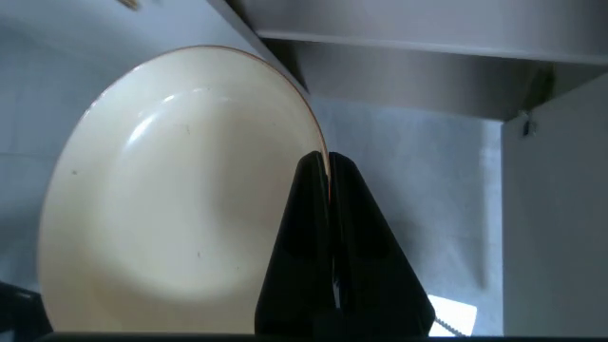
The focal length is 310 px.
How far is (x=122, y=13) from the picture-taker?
1.205ft

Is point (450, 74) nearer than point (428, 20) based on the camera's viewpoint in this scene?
No

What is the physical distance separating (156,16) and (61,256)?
0.311 metres

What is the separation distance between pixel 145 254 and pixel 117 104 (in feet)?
0.253

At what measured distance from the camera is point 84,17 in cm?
39.9

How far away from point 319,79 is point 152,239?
1.797 feet

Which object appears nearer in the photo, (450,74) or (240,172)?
(240,172)

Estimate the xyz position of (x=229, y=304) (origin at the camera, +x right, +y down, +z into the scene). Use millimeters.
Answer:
(-34, 64, 146)

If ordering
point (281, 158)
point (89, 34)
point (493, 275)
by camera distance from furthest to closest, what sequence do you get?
point (493, 275), point (89, 34), point (281, 158)

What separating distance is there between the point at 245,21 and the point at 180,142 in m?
0.295

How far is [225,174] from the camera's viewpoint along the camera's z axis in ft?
0.517

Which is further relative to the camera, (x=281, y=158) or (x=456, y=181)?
(x=456, y=181)

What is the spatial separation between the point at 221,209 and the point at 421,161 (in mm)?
661

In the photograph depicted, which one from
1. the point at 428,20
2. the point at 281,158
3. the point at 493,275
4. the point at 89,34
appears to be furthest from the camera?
the point at 493,275

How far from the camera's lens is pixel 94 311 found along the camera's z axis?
141 millimetres

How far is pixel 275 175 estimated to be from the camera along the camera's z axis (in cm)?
14.8

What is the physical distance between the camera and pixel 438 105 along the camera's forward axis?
584 millimetres

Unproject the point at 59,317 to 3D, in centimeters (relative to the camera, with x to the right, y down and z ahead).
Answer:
(-10.4, 6.3, 13.2)

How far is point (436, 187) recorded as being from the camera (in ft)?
2.371

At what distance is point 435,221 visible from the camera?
0.721m

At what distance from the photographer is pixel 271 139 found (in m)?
0.148

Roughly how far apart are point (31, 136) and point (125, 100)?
586mm

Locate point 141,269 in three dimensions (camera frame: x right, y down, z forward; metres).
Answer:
(-0.082, 0.050, 0.156)
